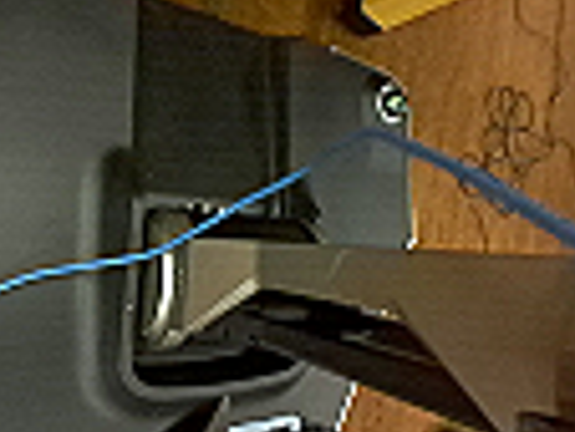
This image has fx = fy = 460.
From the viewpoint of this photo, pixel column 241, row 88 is 23 inches away.
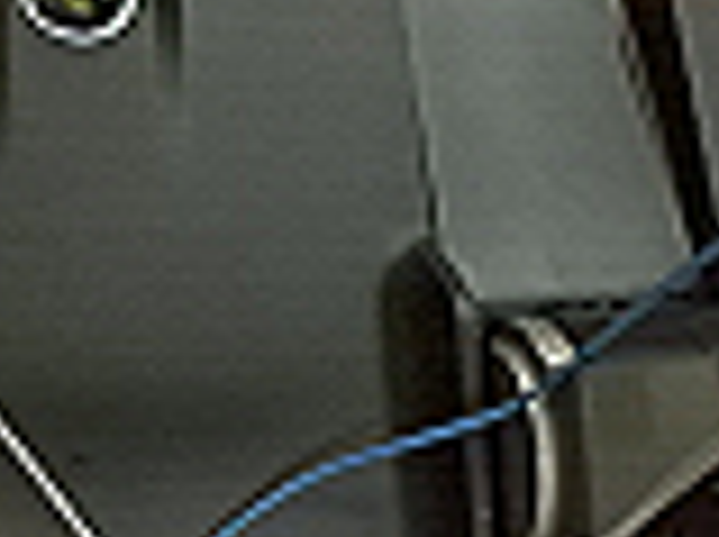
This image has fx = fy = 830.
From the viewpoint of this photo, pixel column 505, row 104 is 20 inches away.
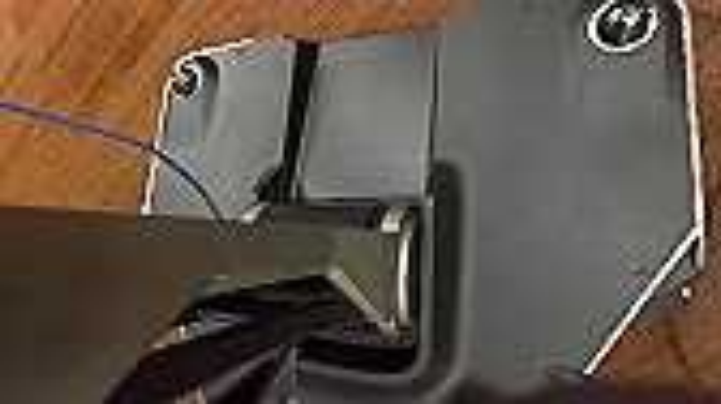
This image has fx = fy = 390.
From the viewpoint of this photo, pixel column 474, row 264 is 15 inches away.
